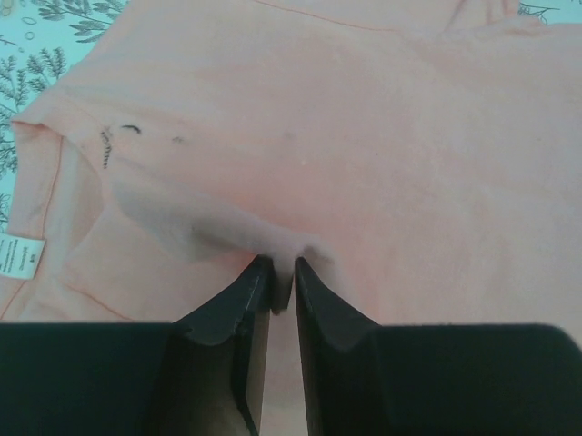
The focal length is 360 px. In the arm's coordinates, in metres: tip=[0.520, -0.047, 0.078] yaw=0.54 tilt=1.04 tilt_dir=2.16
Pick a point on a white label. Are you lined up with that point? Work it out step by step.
White label: pixel (21, 253)
Spot straight below the gripper: (289, 268)
Gap right in the image ≈ -0.173 m
Gap up in the image ≈ 0.008 m
Image right, in the arm's axes = (cos(yaw), sin(yaw)) = (cos(0.54), sin(0.54)) = (0.858, 0.514)
Image up, in the arm's axes = (-sin(yaw), cos(yaw)) = (-0.514, 0.858)
Move = gap right × image right + gap up × image up = -0.173 × (0.858, 0.514) + 0.008 × (-0.514, 0.858) = (-0.153, -0.082) m
Target = tip + move = (0.520, -0.047) + (-0.153, -0.082) = (0.367, -0.129) m
Distance to move = √((-0.153)² + (-0.082)²) = 0.174 m
Lined up (within 0.02 m)? 0.174 ≥ 0.02, so no
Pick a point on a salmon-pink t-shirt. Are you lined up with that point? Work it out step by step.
Salmon-pink t-shirt: pixel (391, 141)
Spot straight below the gripper: (289, 268)
Gap right in the image ≈ 0.059 m
Gap up in the image ≈ 0.074 m
Image right, in the arm's axes = (cos(yaw), sin(yaw)) = (cos(0.54), sin(0.54)) = (0.858, 0.514)
Image up, in the arm's axes = (-sin(yaw), cos(yaw)) = (-0.514, 0.858)
Move = gap right × image right + gap up × image up = 0.059 × (0.858, 0.514) + 0.074 × (-0.514, 0.858) = (0.013, 0.094) m
Target = tip + move = (0.520, -0.047) + (0.013, 0.094) = (0.533, 0.047) m
Distance to move = √(0.013² + 0.094²) = 0.095 m
Lined up (within 0.02 m)? 0.095 ≥ 0.02, so no
